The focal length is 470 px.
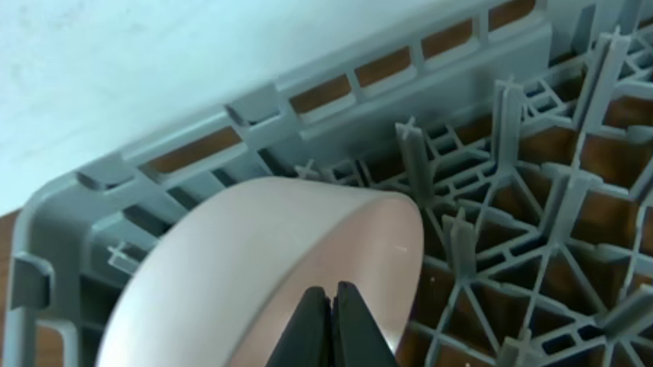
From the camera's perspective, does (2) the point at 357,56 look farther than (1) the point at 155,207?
No

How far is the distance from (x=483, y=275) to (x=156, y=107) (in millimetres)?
254

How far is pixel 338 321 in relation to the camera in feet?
0.26

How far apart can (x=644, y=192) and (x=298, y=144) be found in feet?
0.62

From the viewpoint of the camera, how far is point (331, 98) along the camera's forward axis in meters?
0.27

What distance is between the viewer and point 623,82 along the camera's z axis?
0.901 feet

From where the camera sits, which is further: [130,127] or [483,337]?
[130,127]

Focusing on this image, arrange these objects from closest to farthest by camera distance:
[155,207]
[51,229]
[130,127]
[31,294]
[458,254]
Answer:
1. [458,254]
2. [31,294]
3. [51,229]
4. [155,207]
5. [130,127]

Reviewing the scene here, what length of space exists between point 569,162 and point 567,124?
0.02 metres

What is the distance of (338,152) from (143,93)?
151mm

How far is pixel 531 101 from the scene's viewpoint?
288 millimetres

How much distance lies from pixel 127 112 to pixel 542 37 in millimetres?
286

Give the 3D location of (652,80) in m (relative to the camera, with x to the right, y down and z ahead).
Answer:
(0.194, -0.061, 0.278)

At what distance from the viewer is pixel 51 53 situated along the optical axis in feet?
0.95

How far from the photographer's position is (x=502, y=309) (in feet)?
0.82

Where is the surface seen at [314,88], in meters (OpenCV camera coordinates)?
(-0.007, -0.055, 0.267)

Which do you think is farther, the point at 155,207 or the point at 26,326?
the point at 155,207

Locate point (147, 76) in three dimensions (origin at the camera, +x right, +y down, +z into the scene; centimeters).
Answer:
(-12.5, -7.5, 32.5)

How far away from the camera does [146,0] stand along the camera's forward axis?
0.911ft

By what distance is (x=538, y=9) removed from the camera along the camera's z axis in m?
0.26

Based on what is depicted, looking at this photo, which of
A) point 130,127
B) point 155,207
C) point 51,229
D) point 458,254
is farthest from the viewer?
point 130,127

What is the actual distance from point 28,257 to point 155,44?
0.15 m

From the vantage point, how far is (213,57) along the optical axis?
32.6 centimetres
